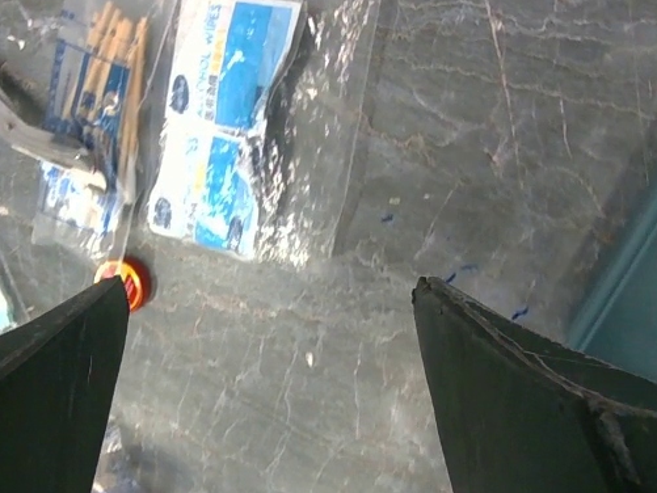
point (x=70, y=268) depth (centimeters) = 26
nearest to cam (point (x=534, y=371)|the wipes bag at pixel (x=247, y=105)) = point (x=534, y=371)
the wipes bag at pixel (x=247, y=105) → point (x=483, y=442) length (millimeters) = 148
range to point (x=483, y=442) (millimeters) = 105
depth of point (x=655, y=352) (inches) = 8
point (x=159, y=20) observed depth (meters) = 0.21
